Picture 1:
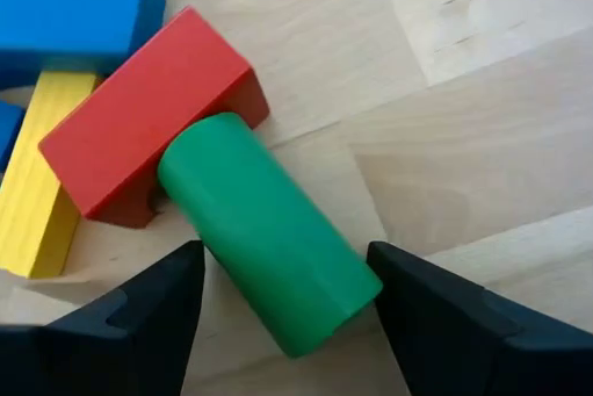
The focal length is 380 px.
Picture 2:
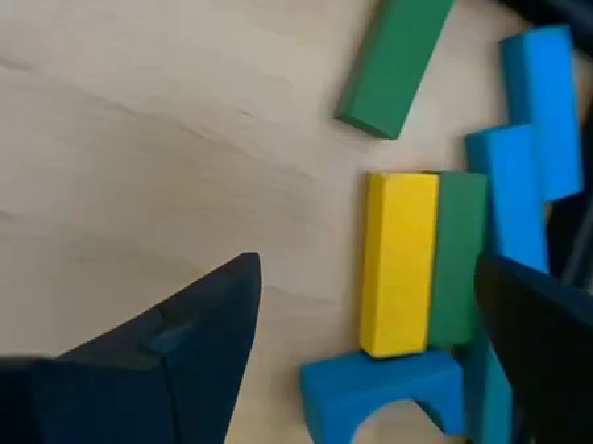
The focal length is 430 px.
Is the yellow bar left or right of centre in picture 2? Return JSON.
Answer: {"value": "right"}
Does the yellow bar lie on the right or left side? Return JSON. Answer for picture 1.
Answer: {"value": "left"}
